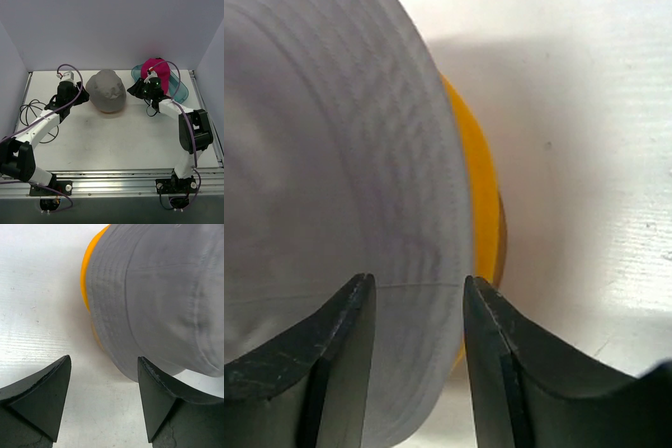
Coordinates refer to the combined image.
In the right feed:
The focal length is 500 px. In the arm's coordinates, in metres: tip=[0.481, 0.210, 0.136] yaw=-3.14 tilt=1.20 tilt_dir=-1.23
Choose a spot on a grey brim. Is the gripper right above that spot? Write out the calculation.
Grey brim: at (397, 230)
Where the gripper would land: (584, 295)
Error right in the image ~ -0.027 m
Error up in the image ~ 0.021 m
Image right, in the arm's axes = (cos(yaw), sin(yaw)) = (cos(-3.14), sin(-3.14)) = (-1.000, -0.002)
Image up, in the arm's axes = (-sin(yaw), cos(yaw)) = (0.002, -1.000)
Move = error right * image right + error up * image up = -0.027 * (-1.000, -0.002) + 0.021 * (0.002, -1.000) = (0.027, -0.021) m
Target = tip + move = (0.481, 0.210) + (0.027, -0.021) = (0.508, 0.189) m
Distance to move = sqrt(0.027**2 + (-0.021)**2) = 0.034 m
Lined up (within 0.02 m)? 0.034 >= 0.02, so no
